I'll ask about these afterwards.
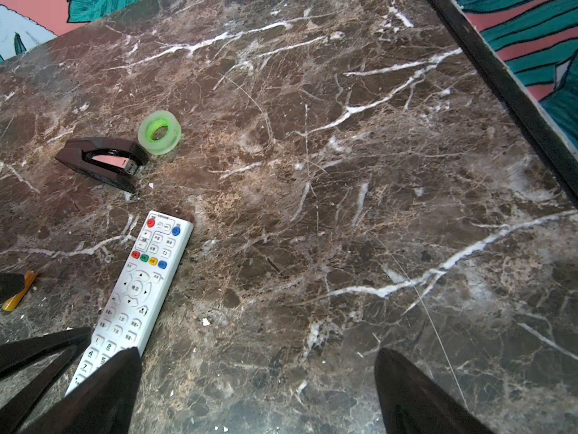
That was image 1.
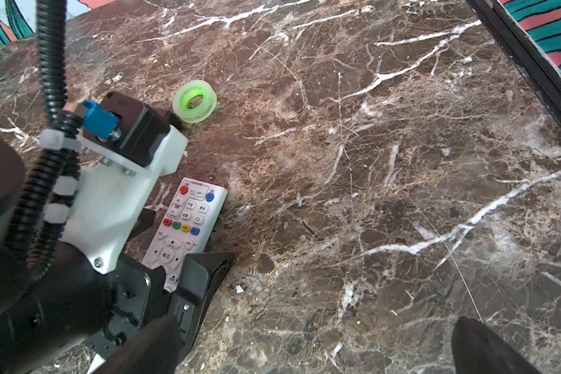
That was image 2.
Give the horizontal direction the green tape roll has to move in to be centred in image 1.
right

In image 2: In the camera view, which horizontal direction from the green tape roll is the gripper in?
right

